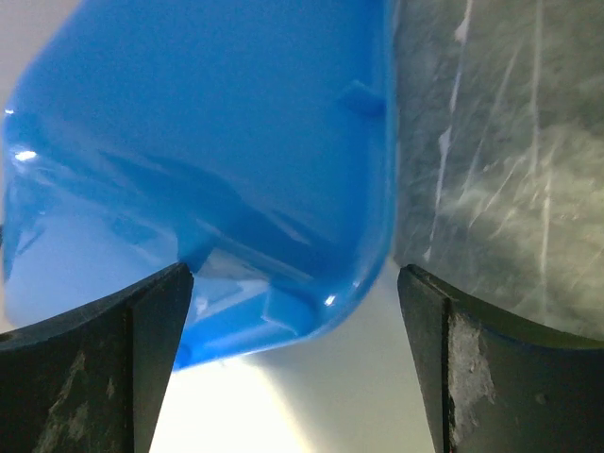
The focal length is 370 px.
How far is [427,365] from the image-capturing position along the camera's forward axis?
0.117m

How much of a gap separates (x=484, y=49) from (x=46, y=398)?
27.5cm

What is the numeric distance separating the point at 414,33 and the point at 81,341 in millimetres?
286

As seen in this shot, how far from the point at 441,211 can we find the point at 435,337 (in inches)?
6.89

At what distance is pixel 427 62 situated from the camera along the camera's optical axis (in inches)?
10.48

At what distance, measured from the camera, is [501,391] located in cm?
7.4

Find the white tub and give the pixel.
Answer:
[282,407]

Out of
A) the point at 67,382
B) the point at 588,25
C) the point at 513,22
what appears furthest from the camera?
the point at 513,22

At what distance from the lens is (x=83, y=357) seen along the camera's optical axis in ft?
0.239

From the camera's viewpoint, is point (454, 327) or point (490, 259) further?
point (490, 259)

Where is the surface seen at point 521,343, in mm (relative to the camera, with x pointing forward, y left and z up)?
(69, -40, -22)

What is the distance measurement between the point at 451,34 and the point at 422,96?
0.144 feet

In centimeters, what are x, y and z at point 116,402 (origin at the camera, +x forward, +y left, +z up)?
(8.6, 4.5, -4.2)

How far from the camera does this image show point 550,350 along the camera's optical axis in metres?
0.060

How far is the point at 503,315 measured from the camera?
90 mm

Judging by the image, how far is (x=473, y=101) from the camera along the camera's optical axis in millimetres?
245

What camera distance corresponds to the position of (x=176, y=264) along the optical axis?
13.3cm

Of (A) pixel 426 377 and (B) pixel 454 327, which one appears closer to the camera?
(B) pixel 454 327
